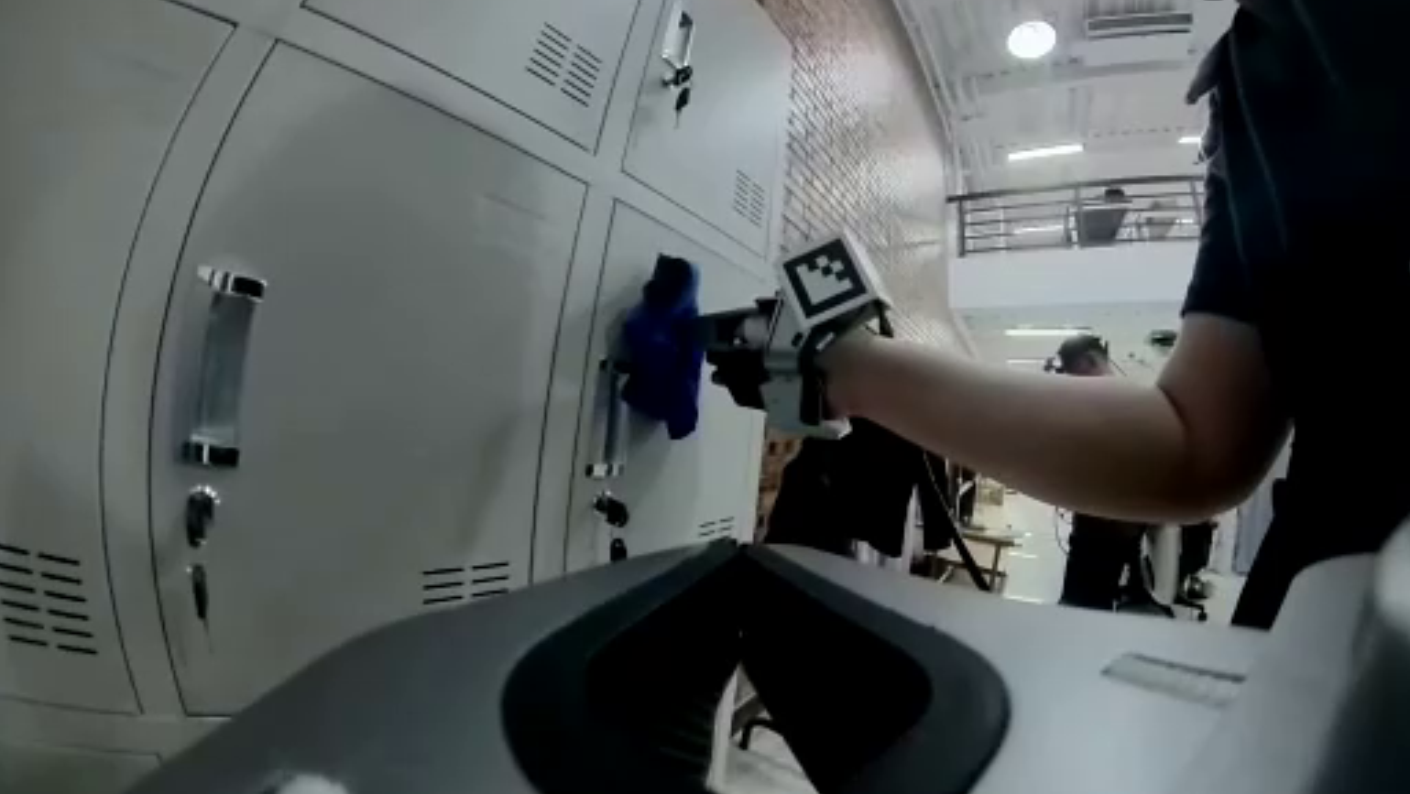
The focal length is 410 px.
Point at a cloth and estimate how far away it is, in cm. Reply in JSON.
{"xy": [661, 333], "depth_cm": 36.3}
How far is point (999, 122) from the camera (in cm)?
414.3
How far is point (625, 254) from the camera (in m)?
0.38
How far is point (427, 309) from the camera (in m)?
0.24
